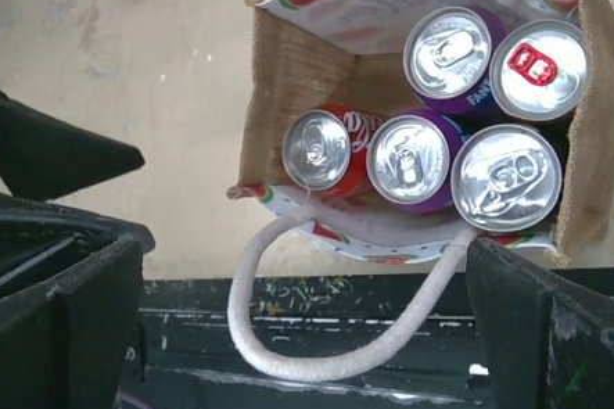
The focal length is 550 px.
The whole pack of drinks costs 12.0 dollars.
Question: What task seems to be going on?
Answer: The gripper seems to be reaching for the bag of cans, perhaps to pick it up by its handle.

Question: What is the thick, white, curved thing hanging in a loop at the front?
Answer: a rope handle

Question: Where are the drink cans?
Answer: inside the open bag

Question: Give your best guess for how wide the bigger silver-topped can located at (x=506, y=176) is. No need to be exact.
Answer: 53 mm.

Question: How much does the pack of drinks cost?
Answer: 12.0 dollars

